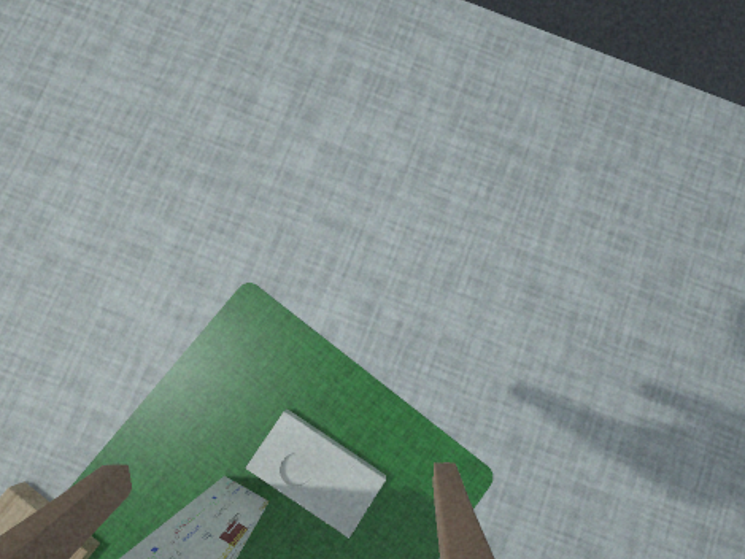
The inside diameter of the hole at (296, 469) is 2.3 cm.
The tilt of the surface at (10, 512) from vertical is 90 deg.
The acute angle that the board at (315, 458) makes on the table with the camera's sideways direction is 34 deg.
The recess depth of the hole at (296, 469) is 0.5 cm.
